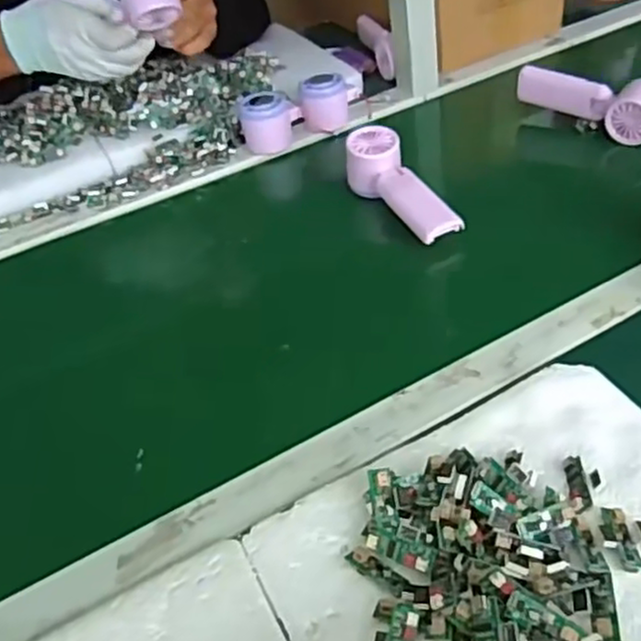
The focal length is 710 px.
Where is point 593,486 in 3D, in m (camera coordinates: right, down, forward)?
(0.168, 0.102, 0.430)

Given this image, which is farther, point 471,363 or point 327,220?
point 327,220

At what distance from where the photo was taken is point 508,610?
1.190 ft

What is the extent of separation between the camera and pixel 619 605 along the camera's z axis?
38.0 cm

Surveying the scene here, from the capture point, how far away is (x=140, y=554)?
18.31 inches

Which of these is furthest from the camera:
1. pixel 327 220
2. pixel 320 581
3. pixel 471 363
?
pixel 327 220

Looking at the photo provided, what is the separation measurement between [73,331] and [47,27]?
12.38 inches

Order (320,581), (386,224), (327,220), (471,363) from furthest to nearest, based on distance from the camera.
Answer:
(327,220), (386,224), (471,363), (320,581)

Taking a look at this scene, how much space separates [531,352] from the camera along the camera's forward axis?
21.15 inches

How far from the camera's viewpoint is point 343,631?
399 millimetres

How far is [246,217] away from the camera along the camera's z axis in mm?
933

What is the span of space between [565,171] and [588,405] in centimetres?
42.3

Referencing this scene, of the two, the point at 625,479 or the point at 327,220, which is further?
the point at 327,220

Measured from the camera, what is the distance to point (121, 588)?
44.1 cm

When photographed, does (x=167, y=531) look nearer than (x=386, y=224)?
Yes

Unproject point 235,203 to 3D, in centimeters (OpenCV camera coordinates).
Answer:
(-10.9, -15.2, 92.6)

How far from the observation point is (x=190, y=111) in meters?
0.842

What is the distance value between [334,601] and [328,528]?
0.046 m

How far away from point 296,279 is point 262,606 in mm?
575

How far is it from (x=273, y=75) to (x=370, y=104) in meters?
0.136

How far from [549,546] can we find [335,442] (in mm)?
163

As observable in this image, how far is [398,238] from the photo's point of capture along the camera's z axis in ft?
2.377

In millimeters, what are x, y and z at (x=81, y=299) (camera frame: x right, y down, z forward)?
(-266, -24, 819)
